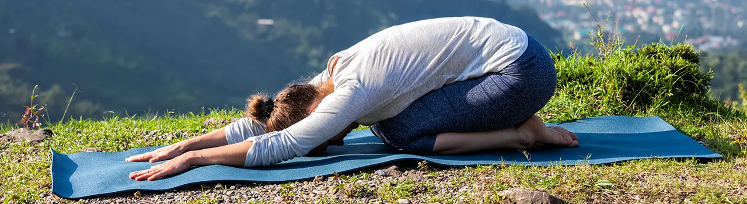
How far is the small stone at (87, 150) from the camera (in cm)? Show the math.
Edge pixels: (77, 150), (102, 150)
Physical size ≈ 15.1 cm
Size in pixels = 102 − 77 = 25 px
Focal length ≈ 650 px
Depth = focal length × physical size ÷ size in pixels = 650 × 15.1 ÷ 25 = 392.6 cm
